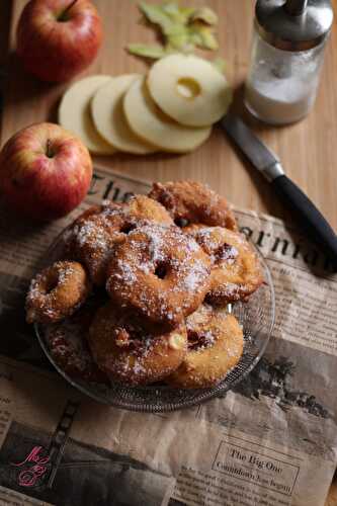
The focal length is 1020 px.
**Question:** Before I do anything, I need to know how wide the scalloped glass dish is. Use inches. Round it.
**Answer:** 7 inches

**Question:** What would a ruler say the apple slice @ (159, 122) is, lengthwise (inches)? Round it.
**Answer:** 3 inches

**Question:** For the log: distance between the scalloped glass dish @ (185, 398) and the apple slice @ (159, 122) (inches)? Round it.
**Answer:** 10 inches

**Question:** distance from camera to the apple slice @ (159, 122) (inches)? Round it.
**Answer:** 36 inches

